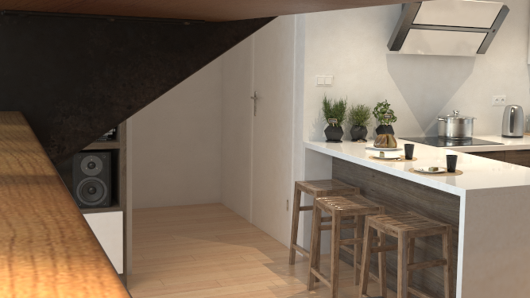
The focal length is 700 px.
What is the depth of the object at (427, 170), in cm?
390.7
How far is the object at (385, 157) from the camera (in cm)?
439.1
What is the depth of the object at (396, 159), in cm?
439.9
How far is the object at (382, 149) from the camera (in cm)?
483.7
